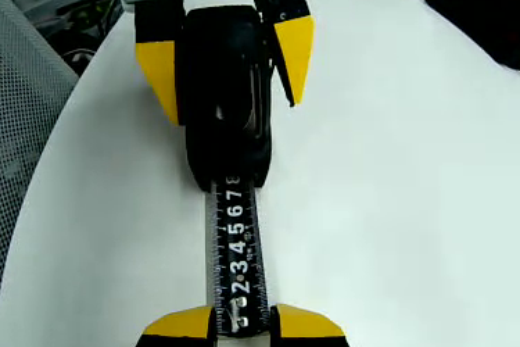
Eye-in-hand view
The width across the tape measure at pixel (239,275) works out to 2.3 cm.
